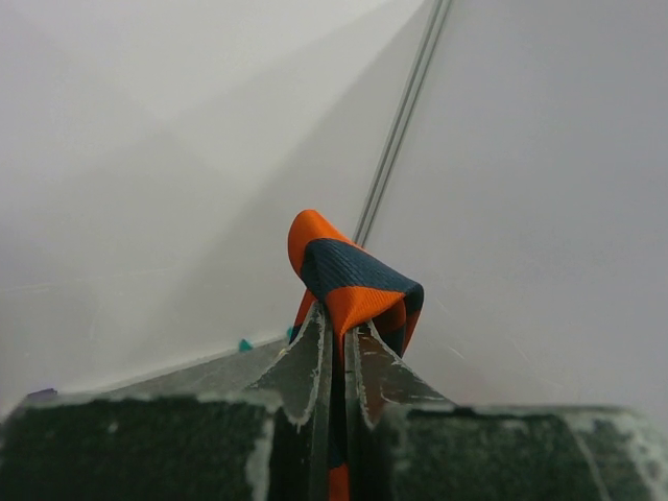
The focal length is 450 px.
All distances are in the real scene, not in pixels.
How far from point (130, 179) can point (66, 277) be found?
0.626 ft

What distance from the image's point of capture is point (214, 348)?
1043 mm

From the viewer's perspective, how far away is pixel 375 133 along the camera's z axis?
3.390ft

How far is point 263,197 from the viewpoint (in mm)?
920

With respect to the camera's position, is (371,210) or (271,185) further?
(371,210)

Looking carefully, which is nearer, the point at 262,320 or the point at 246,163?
the point at 246,163

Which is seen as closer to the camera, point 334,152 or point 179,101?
point 179,101

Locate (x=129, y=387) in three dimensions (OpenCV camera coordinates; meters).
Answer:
(-0.397, 0.267, 0.883)

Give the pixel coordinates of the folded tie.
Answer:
[356,271]

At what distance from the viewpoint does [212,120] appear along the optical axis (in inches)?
30.06

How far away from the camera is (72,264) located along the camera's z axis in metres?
0.73

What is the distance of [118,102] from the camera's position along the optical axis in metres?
0.66

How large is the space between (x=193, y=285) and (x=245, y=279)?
0.406 feet

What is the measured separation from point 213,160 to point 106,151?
0.580 feet

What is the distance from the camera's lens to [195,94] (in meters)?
0.72

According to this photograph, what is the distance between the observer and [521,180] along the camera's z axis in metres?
0.88

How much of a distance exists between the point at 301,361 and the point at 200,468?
2.42 inches

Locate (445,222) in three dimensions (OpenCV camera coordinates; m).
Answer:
(0.251, -0.062, 1.015)
